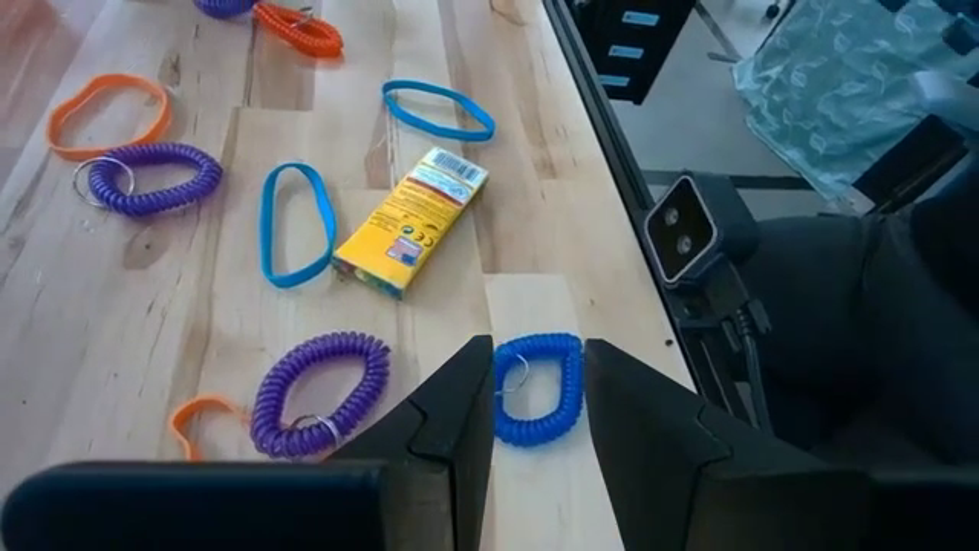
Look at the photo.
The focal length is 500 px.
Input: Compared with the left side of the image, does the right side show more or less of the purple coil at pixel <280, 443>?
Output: less
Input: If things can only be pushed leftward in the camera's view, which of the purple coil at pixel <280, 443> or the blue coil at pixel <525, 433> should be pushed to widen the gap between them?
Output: the purple coil
